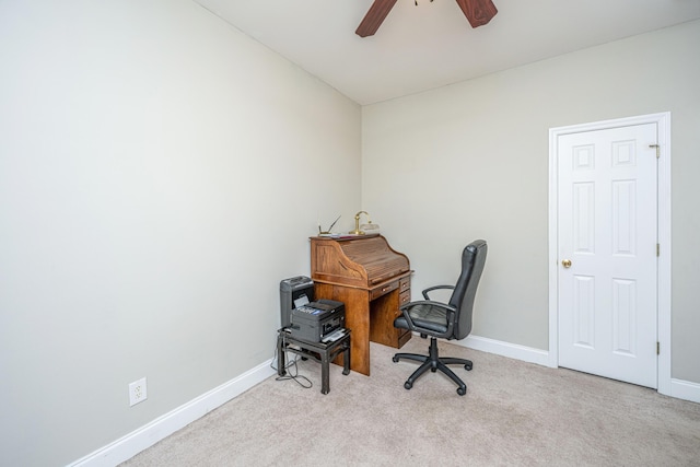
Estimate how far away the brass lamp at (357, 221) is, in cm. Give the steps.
Edge pixels: (365, 210), (356, 235)
Real size ≈ 29.7 cm
Size in the image = √((365 − 356)² + (235 − 210)²) = 27 px
Focal length ≈ 290 px
Distance = focal length × real size ÷ size in the image = 290 × 29.7 ÷ 27 = 319.0 cm
